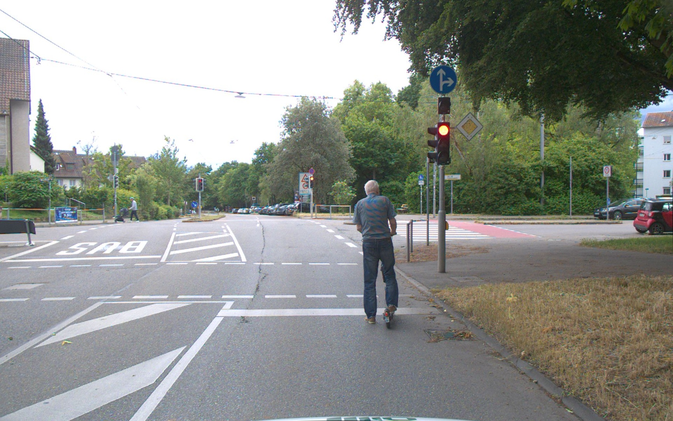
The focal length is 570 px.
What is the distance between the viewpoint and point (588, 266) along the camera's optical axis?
12.3 m

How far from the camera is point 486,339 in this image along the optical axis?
654cm

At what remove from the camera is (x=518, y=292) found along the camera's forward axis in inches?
312

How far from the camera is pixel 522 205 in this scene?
42577 mm

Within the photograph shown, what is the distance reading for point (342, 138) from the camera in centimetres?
5208

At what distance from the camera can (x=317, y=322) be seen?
7.40 meters

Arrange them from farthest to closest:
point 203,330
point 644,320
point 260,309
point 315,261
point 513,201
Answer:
point 513,201 → point 315,261 → point 260,309 → point 203,330 → point 644,320

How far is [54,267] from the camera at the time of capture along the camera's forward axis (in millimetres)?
13354

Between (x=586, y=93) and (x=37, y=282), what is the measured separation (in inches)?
645

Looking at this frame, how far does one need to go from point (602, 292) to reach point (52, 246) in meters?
17.6

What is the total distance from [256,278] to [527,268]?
5.85 metres

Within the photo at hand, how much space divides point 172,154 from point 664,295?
5960 cm

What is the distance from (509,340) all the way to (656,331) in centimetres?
139

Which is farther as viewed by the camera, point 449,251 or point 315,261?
point 449,251

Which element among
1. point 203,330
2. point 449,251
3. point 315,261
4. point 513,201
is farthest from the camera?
point 513,201

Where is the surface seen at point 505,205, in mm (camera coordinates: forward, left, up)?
(42568, -12306, 125)

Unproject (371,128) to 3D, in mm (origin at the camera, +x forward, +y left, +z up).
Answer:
(61334, -3141, 8107)

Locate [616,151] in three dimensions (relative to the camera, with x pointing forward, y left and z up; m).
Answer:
(48.27, -23.43, 4.56)

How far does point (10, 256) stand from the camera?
1591 cm

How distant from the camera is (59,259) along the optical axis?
15.1 metres

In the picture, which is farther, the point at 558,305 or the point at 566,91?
the point at 566,91

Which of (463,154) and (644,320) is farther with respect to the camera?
(463,154)

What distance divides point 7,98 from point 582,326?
47.6 metres
